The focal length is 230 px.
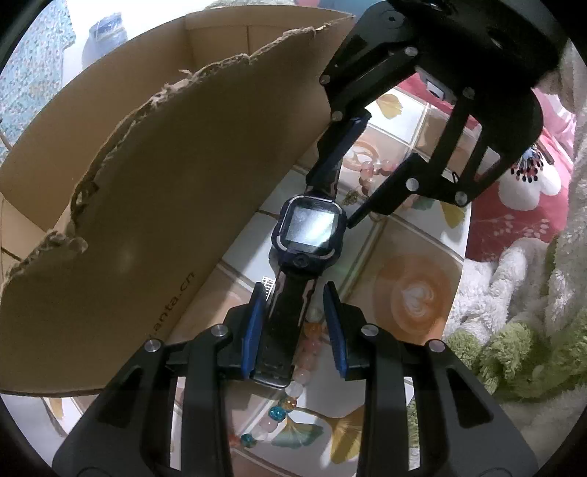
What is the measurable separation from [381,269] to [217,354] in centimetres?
12.8

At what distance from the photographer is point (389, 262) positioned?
0.158 m

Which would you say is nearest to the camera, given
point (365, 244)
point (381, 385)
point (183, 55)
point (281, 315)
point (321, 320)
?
point (381, 385)

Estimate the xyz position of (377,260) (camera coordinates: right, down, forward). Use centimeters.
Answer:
(6.0, 1.9, 15.9)

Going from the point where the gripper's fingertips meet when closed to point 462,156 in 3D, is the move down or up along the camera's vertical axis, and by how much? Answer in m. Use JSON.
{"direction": "up", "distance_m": 0.135}

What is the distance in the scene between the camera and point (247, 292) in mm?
146

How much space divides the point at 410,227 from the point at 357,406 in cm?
14.3

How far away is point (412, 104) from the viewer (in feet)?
0.855

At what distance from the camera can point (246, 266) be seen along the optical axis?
0.153m

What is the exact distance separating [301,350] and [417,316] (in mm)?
88

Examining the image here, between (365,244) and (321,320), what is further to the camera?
(365,244)

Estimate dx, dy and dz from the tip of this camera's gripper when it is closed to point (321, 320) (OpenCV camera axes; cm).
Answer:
(1.6, 2.0, 0.5)

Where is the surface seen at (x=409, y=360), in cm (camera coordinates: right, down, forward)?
(3.9, 4.3, 6.1)

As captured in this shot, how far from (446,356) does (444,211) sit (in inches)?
6.58

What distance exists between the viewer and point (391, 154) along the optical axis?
20.7cm

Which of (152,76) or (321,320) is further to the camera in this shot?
(152,76)

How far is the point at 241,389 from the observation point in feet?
0.380

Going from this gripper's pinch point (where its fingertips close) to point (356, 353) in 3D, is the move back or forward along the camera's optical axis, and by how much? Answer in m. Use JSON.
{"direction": "back", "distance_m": 0.064}

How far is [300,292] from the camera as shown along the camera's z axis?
120 millimetres

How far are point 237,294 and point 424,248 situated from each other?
0.486 ft

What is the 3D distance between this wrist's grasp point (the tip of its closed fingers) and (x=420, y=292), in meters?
0.097

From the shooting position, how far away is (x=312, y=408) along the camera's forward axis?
11.2cm

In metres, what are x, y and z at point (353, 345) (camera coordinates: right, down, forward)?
(0.020, 0.039, 0.071)

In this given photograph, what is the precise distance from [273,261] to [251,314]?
0.063 meters

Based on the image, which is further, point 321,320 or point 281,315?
point 321,320

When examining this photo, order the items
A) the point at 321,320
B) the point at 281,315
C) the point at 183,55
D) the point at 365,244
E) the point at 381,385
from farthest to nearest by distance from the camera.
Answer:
the point at 183,55 → the point at 365,244 → the point at 321,320 → the point at 281,315 → the point at 381,385

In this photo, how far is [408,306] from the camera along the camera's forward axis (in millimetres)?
144
